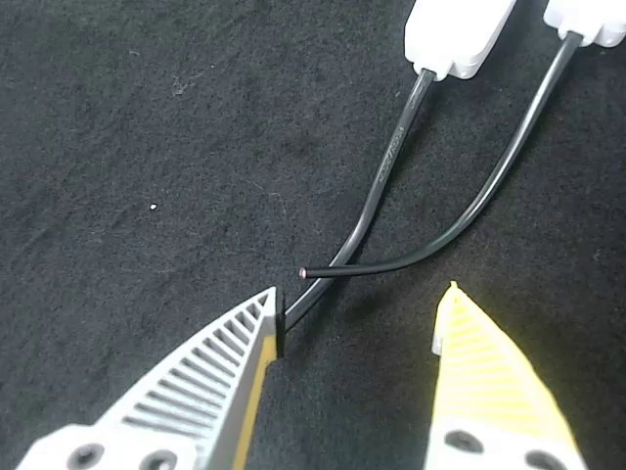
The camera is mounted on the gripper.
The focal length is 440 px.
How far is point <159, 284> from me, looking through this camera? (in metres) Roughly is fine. 0.17
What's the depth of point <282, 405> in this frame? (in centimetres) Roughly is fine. 15
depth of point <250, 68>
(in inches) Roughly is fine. 7
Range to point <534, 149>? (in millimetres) 152
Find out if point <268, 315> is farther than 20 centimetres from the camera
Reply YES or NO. NO
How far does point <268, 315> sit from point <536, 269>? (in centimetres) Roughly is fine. 9
